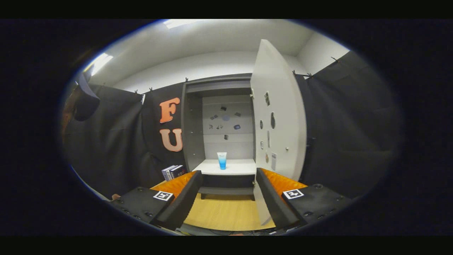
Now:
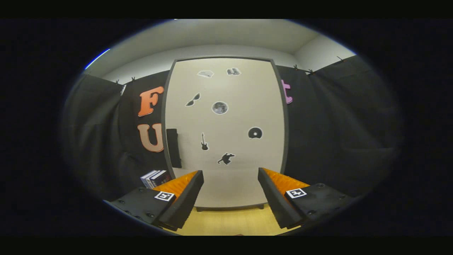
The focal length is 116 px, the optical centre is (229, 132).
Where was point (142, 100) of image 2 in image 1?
[162, 109]
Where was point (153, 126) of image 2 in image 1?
[173, 130]
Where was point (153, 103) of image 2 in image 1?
[172, 112]
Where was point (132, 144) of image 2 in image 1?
[154, 146]
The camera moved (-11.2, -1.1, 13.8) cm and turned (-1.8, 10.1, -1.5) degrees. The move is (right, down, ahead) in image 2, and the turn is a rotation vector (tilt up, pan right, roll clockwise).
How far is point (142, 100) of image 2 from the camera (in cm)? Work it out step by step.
In image 1: (162, 109)
Lens distortion: too large to triangulate
Depth ≈ 81.5 cm
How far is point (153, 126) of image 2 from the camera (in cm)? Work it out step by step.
In image 1: (173, 130)
Lens distortion: too large to triangulate
Depth ≈ 82.1 cm
